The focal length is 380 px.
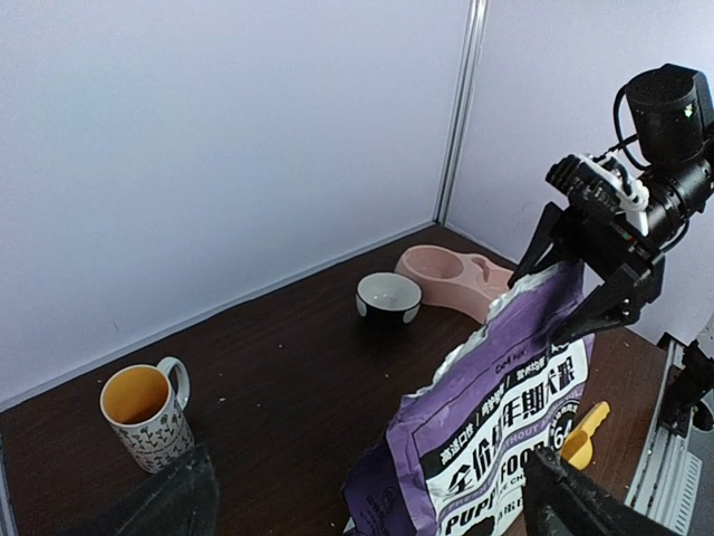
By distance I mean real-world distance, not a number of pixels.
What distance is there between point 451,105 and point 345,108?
1.198 ft

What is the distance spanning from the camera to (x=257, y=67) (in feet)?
1.688

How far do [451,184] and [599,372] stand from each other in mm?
643

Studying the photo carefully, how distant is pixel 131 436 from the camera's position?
1.058ft

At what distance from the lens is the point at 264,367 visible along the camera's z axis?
55.6 cm

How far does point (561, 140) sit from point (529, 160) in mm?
102

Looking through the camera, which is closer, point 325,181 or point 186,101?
point 186,101

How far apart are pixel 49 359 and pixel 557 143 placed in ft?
3.663

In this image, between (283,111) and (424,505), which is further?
(283,111)

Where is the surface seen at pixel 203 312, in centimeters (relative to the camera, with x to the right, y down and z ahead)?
(-30.3, 5.9, 65.3)

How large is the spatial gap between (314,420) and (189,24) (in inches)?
23.12

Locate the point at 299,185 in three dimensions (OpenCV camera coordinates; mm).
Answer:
(-128, -180, 693)

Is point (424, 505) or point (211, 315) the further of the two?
point (211, 315)

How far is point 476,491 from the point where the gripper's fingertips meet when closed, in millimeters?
185

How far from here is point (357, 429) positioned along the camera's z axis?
0.484 m

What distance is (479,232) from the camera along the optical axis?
1.021 metres

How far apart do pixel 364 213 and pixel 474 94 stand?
444mm

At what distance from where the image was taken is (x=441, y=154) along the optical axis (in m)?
0.967

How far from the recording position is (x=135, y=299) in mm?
543

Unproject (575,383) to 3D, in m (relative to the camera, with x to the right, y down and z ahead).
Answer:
(0.201, 0.099, 0.316)

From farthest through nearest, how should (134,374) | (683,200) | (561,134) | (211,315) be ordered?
(561,134)
(211,315)
(134,374)
(683,200)

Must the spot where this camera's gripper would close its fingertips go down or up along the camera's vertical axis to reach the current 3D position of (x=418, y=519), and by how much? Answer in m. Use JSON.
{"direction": "down", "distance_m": 0.095}

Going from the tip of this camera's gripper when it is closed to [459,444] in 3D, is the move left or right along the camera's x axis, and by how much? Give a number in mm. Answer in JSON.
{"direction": "right", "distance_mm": 56}

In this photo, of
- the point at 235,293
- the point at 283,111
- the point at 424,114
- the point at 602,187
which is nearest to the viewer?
the point at 602,187

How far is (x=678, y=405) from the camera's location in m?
0.505

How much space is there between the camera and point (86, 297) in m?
0.476

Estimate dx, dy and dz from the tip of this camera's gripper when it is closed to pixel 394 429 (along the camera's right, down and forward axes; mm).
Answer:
(13, 25, 93)
